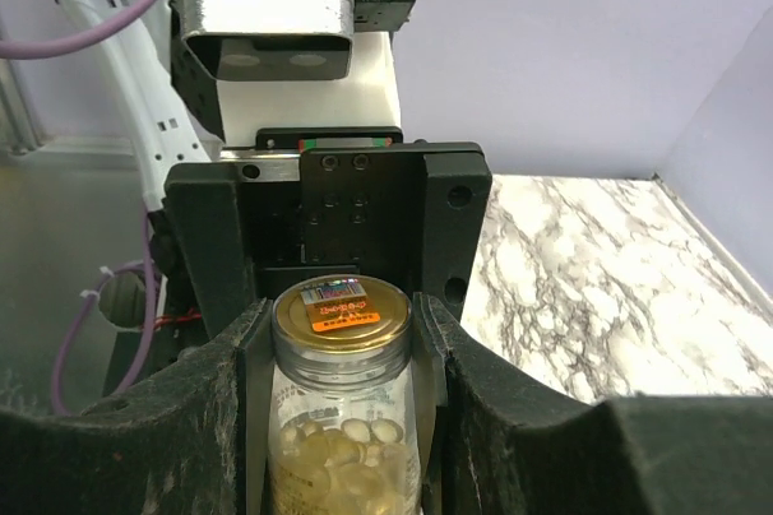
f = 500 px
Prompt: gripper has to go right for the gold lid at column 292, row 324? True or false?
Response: False

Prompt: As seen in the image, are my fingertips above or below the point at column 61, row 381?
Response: The fingertips appear above the point at column 61, row 381 in the image.

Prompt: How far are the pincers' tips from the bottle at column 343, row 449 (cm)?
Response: Around 4.0 cm to the bottle at column 343, row 449.

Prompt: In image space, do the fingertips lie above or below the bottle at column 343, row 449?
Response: The fingertips appear above the bottle at column 343, row 449 in the camera image.

